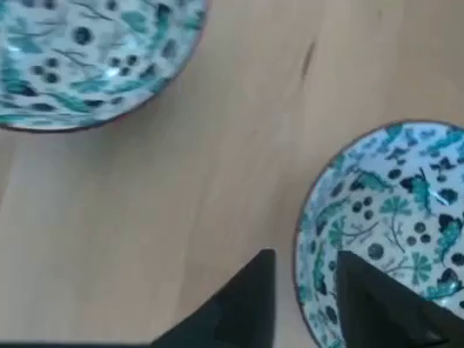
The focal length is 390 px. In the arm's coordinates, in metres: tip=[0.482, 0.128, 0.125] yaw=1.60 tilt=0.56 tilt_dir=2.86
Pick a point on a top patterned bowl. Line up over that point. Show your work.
Top patterned bowl: at (102, 60)
Spot straight below the gripper: (265, 278)
Offset right in the picture ≈ -0.076 m
Offset up in the picture ≈ 0.096 m
Picture right, in the arm's axes = (cos(yaw), sin(yaw)) = (cos(1.60), sin(1.60)) = (-0.029, 1.000)
Picture up, in the arm's axes = (-sin(yaw), cos(yaw)) = (-1.000, -0.029)
Move = offset right × picture right + offset up × picture up = -0.076 × (-0.029, 1.000) + 0.096 × (-1.000, -0.029) = (-0.094, -0.079) m
Target = tip + move = (0.482, 0.128) + (-0.094, -0.079) = (0.388, 0.049) m
Length of the move = √((-0.094)² + (-0.079)²) = 0.123 m
Lined up already (within 0.02 m)? 0.123 ≥ 0.02, so no
